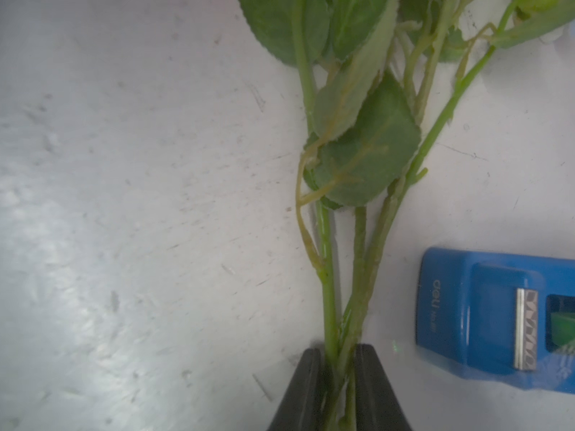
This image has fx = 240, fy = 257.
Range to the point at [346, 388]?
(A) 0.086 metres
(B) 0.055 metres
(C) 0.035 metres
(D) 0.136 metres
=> A
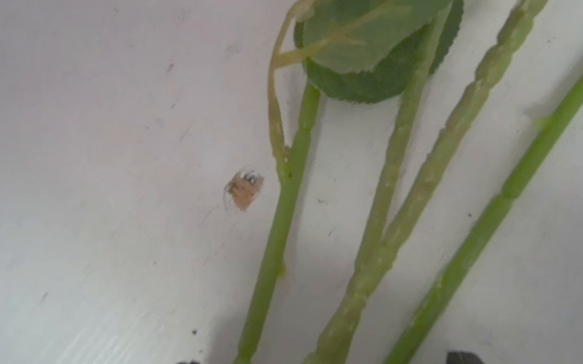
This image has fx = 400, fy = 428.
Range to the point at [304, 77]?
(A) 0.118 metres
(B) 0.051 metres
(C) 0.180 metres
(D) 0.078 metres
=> A
